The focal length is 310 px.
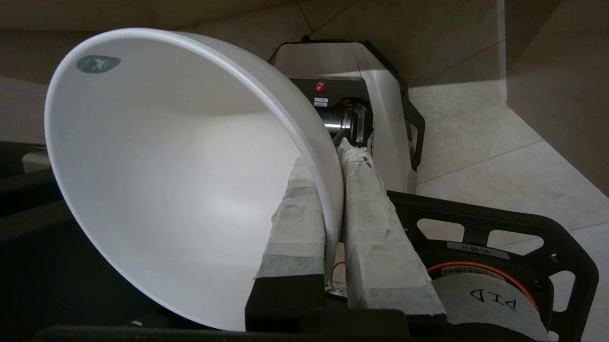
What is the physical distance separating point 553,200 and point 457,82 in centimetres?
49.5

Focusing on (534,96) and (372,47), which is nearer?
(534,96)

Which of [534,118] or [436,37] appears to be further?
[436,37]

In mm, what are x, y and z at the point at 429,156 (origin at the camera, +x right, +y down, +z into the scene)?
(429, -57, 1065)

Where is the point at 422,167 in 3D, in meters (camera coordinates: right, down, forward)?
(0.413, -0.019, 1.089)

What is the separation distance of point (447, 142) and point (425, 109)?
0.458 feet

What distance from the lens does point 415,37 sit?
3.082 feet

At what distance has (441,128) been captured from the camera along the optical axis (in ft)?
3.325

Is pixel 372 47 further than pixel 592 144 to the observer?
Yes

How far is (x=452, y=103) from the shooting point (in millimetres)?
972

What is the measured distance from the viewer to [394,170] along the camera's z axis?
0.900 m

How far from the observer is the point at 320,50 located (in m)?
0.830

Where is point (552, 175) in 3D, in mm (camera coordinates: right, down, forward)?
(775, 10, 949)

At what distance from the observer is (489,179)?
102.2 cm

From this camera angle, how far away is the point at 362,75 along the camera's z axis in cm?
80.8

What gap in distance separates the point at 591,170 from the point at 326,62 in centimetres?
61.4

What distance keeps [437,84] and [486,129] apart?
0.703ft

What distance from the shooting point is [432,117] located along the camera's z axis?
39.81 inches

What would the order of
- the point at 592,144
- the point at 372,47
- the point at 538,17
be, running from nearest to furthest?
the point at 592,144 < the point at 538,17 < the point at 372,47

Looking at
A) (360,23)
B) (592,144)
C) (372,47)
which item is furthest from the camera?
(360,23)

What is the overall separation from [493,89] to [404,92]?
318 mm

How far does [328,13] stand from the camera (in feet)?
3.298

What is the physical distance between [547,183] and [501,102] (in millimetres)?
309
